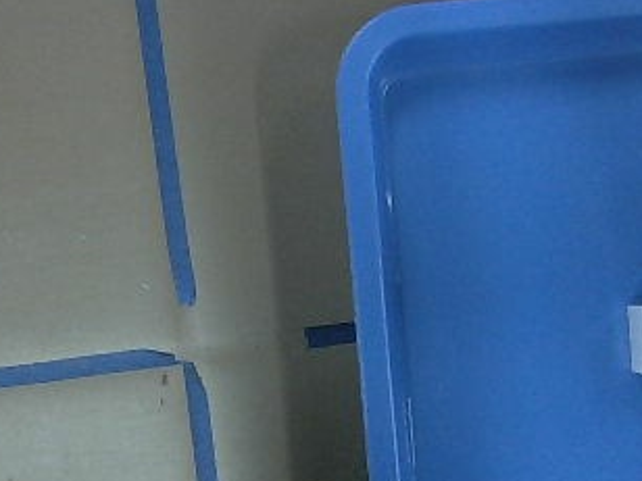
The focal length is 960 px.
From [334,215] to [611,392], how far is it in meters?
0.158

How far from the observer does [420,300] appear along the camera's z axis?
18.46 inches

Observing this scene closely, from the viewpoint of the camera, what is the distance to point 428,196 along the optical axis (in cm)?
47.0

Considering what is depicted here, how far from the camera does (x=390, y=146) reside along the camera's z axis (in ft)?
1.541

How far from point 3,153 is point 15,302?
73 mm

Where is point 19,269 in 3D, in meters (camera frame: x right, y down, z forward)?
(-0.146, 0.014, 0.459)

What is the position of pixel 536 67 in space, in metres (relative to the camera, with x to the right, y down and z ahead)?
(0.102, -0.082, 0.475)

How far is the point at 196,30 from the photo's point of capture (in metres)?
0.467

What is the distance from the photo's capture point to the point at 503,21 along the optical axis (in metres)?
0.445

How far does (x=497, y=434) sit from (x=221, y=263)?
0.157m

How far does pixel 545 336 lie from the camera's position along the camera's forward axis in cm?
47.2

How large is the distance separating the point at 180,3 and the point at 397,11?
0.345ft

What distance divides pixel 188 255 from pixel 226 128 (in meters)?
0.064

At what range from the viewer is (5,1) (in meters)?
0.462

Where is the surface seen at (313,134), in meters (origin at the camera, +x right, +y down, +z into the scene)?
(-0.004, -0.051, 0.469)

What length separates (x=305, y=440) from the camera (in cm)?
46.5

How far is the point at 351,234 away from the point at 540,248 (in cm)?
9.9

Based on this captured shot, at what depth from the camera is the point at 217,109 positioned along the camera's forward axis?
467 mm
